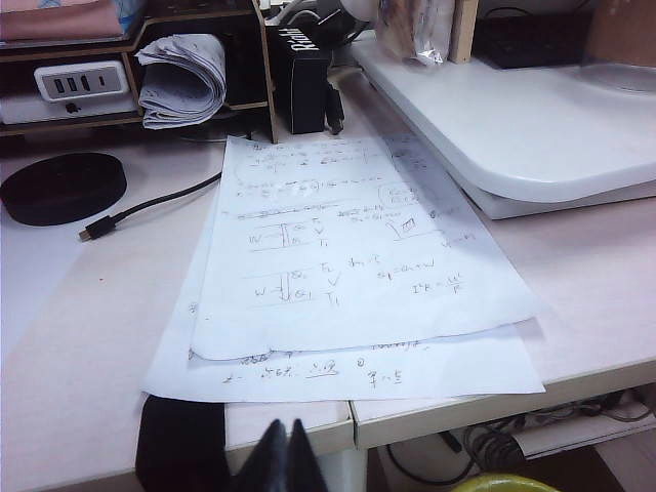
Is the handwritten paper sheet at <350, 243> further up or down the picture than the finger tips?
up
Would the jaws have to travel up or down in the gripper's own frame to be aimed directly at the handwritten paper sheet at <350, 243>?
down
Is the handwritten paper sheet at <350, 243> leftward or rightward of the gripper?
right
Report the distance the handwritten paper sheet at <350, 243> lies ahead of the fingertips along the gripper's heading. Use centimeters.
23.8 cm
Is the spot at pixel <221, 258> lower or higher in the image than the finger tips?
higher
